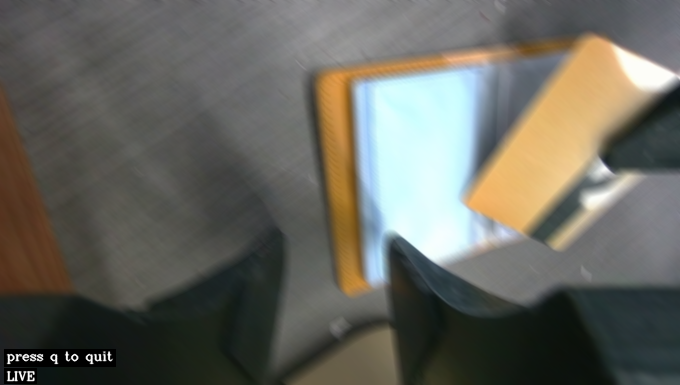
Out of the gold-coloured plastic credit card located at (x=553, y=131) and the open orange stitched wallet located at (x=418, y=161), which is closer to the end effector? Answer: The open orange stitched wallet
